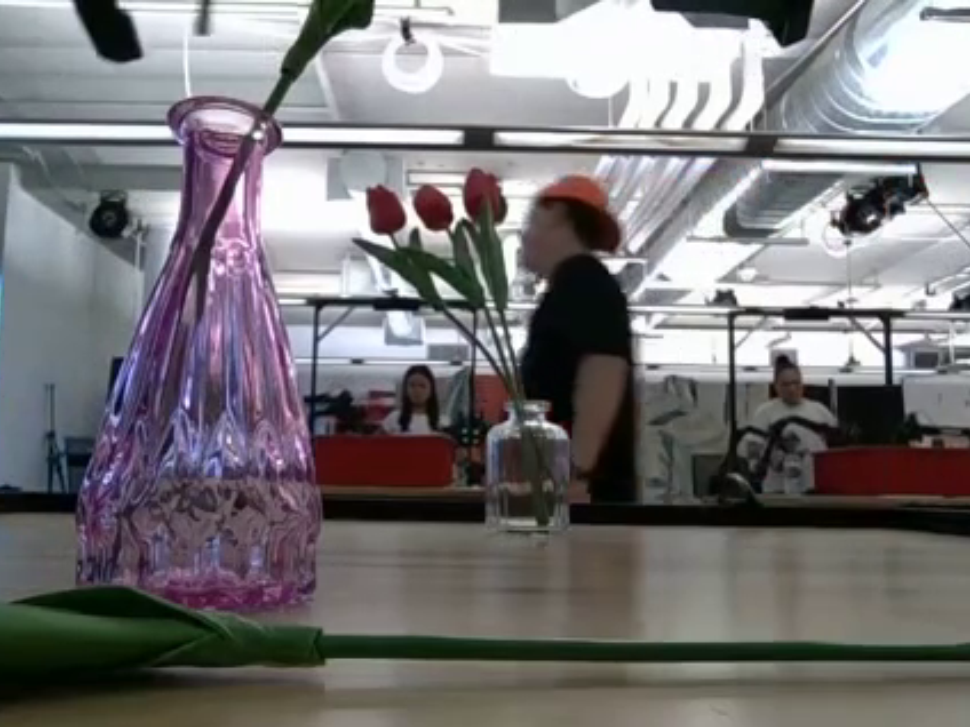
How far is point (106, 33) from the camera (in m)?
0.371
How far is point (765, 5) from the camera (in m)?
0.465
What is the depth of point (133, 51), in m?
0.385
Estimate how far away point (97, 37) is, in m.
0.375
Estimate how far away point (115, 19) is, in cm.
36.8
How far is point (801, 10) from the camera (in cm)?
47.0
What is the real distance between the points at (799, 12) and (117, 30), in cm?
40.5
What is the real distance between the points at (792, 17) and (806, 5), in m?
0.009
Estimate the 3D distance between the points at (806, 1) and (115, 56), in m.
0.409
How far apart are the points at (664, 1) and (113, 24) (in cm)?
32.6
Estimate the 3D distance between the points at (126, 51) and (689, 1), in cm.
33.6
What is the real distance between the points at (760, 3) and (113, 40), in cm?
38.0
